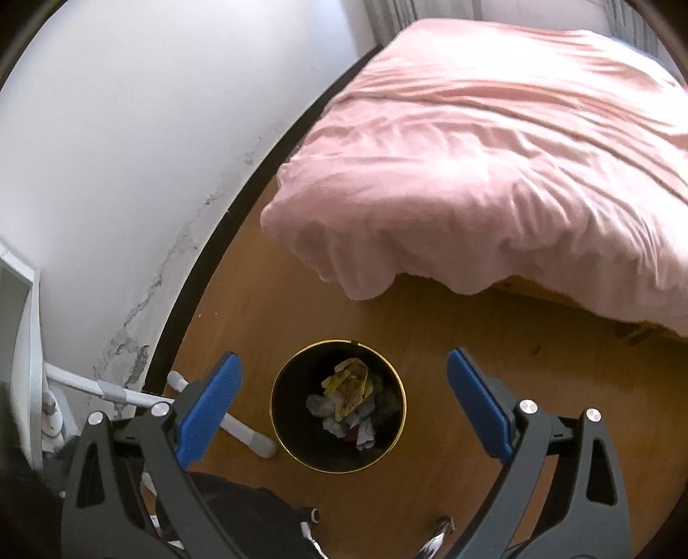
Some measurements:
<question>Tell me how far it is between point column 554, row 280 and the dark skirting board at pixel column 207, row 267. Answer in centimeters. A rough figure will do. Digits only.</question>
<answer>109</answer>
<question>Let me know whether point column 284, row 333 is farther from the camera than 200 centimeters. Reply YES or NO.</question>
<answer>NO.</answer>
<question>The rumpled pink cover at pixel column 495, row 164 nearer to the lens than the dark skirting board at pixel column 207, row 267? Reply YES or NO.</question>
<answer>YES.</answer>
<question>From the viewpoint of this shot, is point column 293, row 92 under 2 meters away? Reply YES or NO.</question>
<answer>YES.</answer>
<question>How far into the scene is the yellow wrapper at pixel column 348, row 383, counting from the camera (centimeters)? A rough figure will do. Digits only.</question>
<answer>54</answer>
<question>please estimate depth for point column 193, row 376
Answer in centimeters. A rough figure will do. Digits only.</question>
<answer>79</answer>
